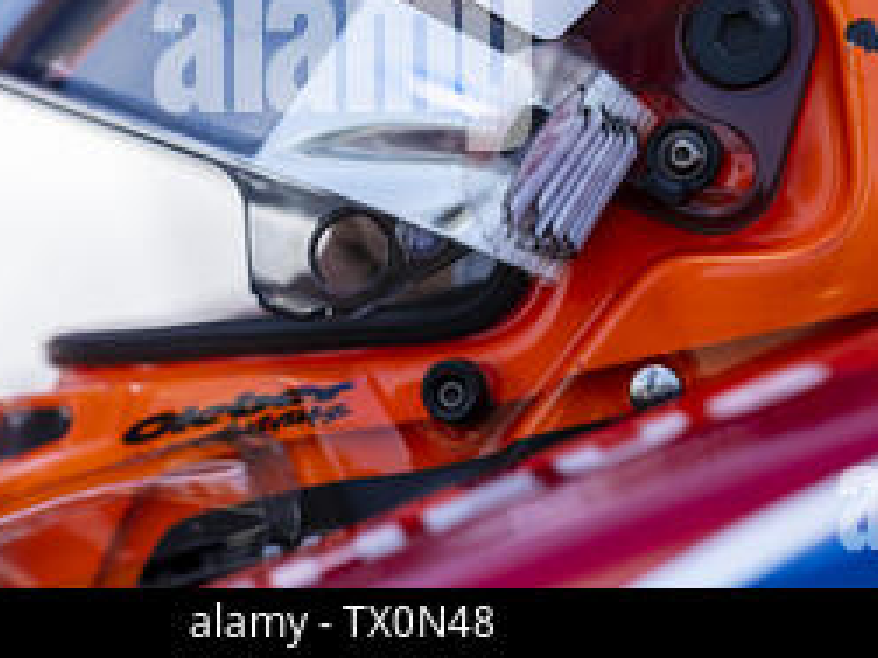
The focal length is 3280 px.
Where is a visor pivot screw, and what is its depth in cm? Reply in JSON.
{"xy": [739, 36], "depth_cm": 71.4}
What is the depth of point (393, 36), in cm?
72.1
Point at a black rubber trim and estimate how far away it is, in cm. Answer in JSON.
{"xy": [299, 330], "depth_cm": 75.8}
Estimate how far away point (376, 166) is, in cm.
72.4
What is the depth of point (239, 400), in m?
0.762
